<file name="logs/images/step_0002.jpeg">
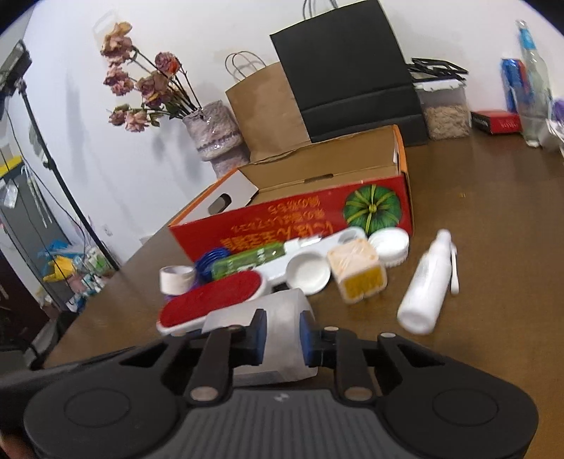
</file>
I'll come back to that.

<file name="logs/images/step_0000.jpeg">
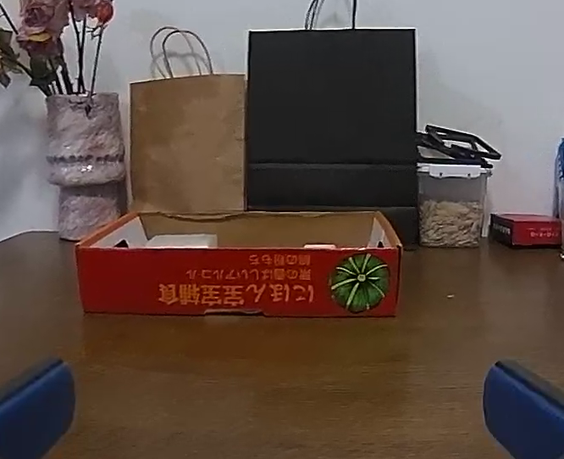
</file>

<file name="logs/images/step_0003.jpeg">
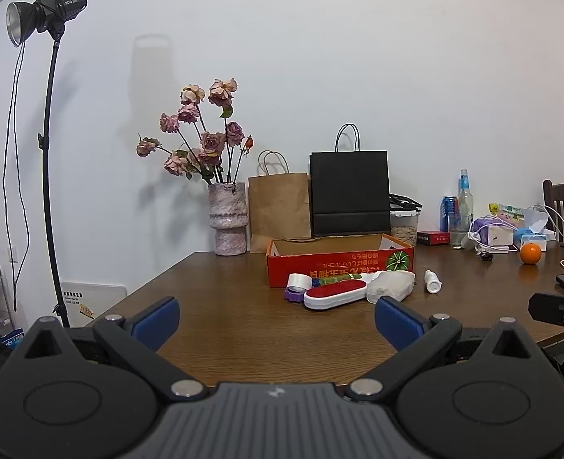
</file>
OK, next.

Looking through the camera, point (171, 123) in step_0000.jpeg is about 101.8 centimeters away.
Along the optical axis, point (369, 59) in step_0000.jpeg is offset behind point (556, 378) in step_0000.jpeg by 44.1 centimeters.
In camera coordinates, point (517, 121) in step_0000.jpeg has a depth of 99.2 centimeters.
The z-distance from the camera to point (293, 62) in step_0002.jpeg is 45.2 centimeters.
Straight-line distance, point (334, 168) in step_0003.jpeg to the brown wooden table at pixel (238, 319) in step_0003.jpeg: 63.5 centimeters.
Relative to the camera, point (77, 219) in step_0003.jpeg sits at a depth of 116.0 centimeters.
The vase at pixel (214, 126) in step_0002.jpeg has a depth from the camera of 63.4 centimeters.
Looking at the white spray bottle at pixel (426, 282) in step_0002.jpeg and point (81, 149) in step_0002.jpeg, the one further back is point (81, 149) in step_0002.jpeg.
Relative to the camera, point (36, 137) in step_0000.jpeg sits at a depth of 111.8 centimeters.
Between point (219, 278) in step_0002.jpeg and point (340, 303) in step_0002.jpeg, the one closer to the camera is point (340, 303) in step_0002.jpeg.
